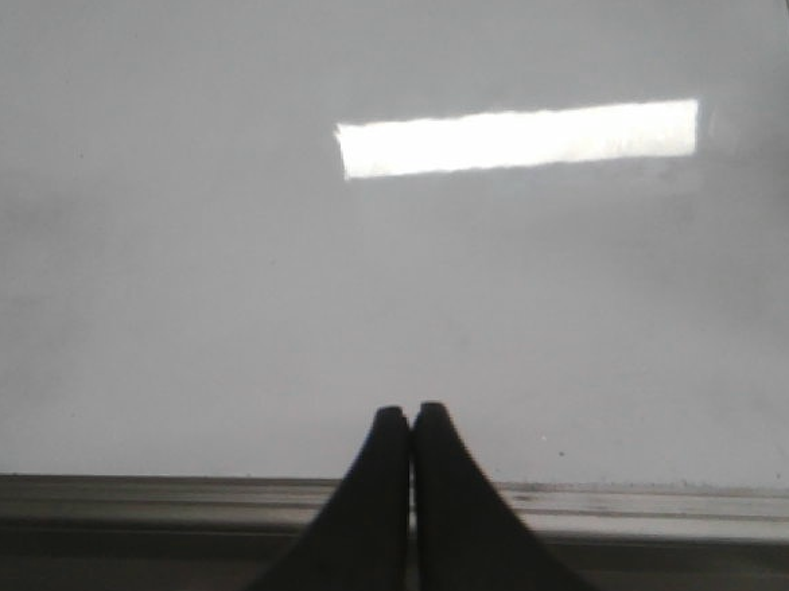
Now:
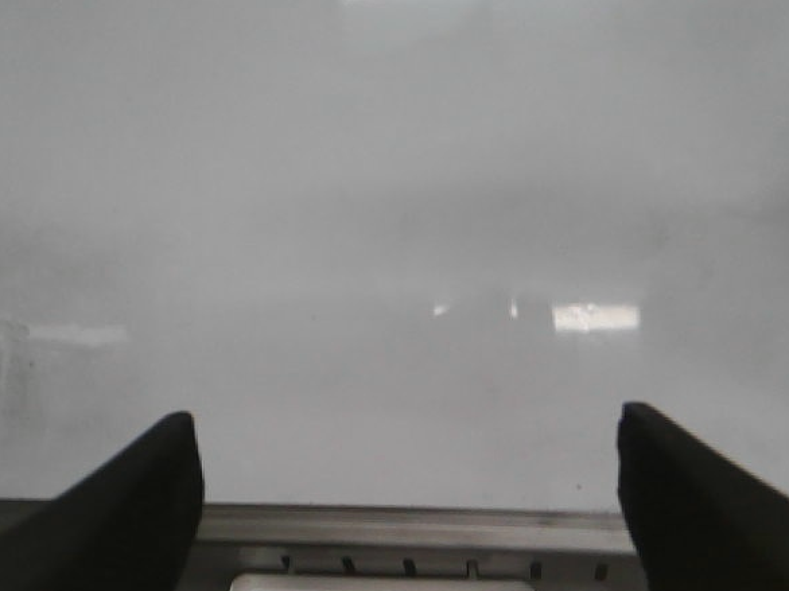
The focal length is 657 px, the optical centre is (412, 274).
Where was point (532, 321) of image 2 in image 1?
[503, 267]
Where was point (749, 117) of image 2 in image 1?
[712, 72]
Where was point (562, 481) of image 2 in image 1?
[540, 446]
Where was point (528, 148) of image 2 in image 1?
[496, 102]
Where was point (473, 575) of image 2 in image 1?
out of view
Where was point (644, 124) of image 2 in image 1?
[609, 79]
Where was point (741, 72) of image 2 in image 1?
[699, 34]
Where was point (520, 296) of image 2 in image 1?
[490, 242]
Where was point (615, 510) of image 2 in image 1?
[606, 482]
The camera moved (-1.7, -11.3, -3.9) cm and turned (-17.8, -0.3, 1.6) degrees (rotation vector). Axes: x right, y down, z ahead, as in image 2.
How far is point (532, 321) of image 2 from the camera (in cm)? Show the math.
Match in image 1: (503, 267)
Lens distortion: small
Corrected for the turn = (503, 267) rotated by (17.8, 0.3, -1.6) degrees = (508, 52)
Disparity in y = 52 - 321 = -269 px
Pixels from centre = 52 - 274 = -222 px
Depth = (focal length · move down - pixels from centre · move ahead) / disparity = (657 · (-11.3) - (-222) · (-3.9)) / (-269) = (-7424.1 - 865.8) / (-269) = -8289.9 / (-269) = 30.8 cm
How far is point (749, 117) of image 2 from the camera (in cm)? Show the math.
Match in image 1: (712, 72)
Lens distortion: small
Corrected for the turn = (712, 72) rotated by (17.8, 0.3, -1.6) degrees = (757, -196)
Disparity in y = -196 - 117 = -313 px
Pixels from centre = -196 - 274 = -470 px
Depth = (focal length · move down - pixels from centre · move ahead) / disparity = (657 · (-11.3) - (-470) · (-3.9)) / (-313) = (-7424.1 - 1833) / (-313) = -9257.1 / (-313) = 29.6 cm
